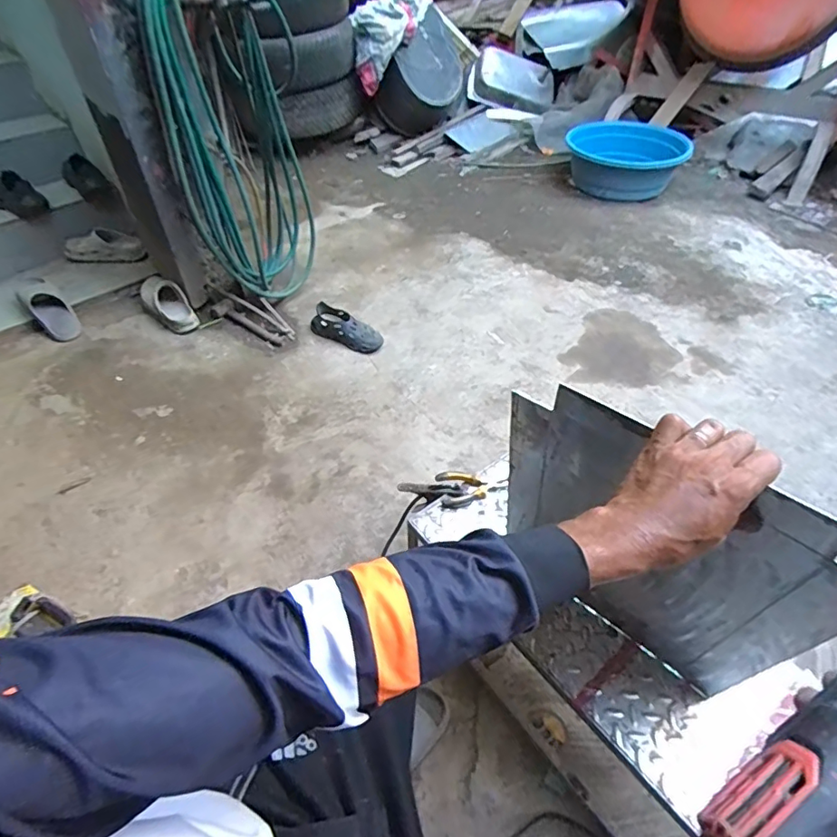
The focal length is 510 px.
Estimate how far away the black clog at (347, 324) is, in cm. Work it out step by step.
Endpoints: (314, 316), (382, 345)
Physical span ≈ 26.2 cm
Span in pixels = √((382 − 314)² + (345 − 316)²) = 74 px
Distance = focal length × physical span / span in pixels = 510 × 26.2 / 74 = 180.6 cm
